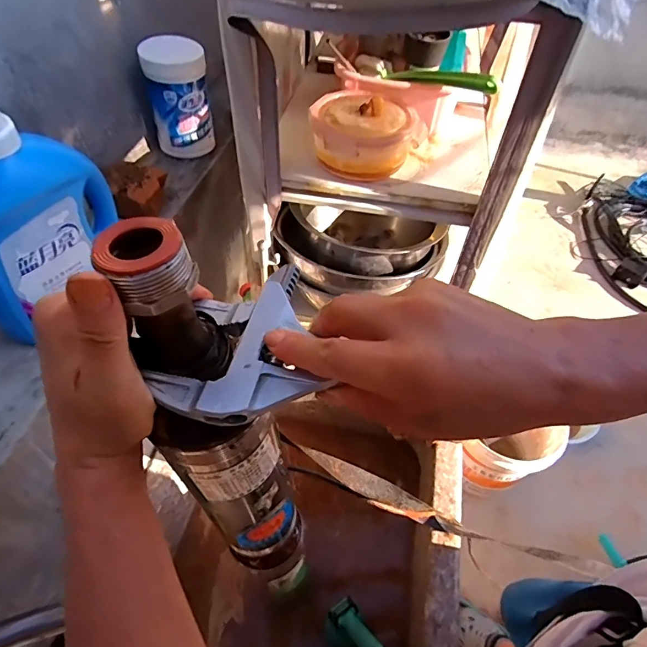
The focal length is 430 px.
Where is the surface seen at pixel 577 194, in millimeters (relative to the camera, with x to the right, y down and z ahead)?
(1355, -684, 2297)

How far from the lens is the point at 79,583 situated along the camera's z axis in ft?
0.70

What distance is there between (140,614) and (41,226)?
38.5 cm

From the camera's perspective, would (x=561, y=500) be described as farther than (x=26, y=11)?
Yes

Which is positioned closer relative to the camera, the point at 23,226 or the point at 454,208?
the point at 23,226

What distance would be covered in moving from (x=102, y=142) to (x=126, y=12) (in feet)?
0.66

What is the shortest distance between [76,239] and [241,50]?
268mm

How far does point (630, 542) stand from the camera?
1.28 meters

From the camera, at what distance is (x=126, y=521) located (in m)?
0.22

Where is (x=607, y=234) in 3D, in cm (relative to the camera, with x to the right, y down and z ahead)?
(140.9, -43.7, 212.9)

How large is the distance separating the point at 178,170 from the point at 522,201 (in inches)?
78.24

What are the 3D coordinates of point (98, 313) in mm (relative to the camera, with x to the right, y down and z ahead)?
(-95, -4, 183)

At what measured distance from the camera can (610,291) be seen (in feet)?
6.17

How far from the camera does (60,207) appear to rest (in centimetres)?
44.9

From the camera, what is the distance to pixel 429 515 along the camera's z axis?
59.9cm

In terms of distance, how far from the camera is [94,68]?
64.1cm

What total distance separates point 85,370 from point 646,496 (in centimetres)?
175.6

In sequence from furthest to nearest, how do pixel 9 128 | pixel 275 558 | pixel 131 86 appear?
pixel 131 86 > pixel 275 558 > pixel 9 128

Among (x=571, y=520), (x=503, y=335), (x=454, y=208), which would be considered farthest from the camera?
(x=571, y=520)

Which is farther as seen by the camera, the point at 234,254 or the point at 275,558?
the point at 234,254

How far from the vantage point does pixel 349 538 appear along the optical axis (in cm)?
79.9

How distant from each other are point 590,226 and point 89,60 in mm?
2284

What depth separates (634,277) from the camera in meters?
1.92
